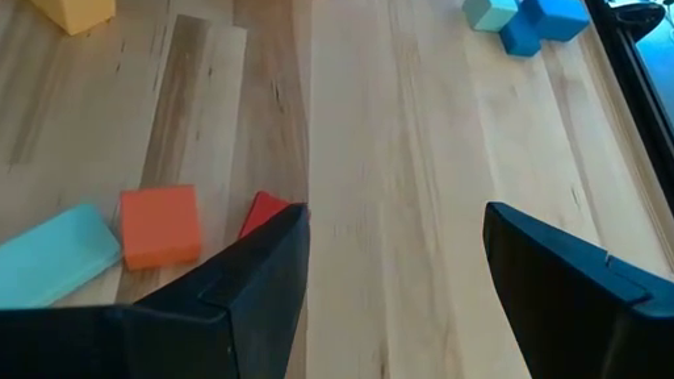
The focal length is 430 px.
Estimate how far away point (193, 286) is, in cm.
6.5
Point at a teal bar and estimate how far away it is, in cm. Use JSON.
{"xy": [24, 263], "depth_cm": 17.0}
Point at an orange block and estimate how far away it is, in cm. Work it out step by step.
Position in the image: (159, 225)
Edge pixels: (155, 188), (165, 265)
Size in pixels = √((165 - 155)² + (265 - 188)²) = 78 px
Physical size ≈ 3.5 cm
Depth = focal length × physical size / size in pixels = 430 × 3.5 / 78 = 19.3 cm
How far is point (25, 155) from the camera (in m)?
0.201
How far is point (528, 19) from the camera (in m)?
0.388
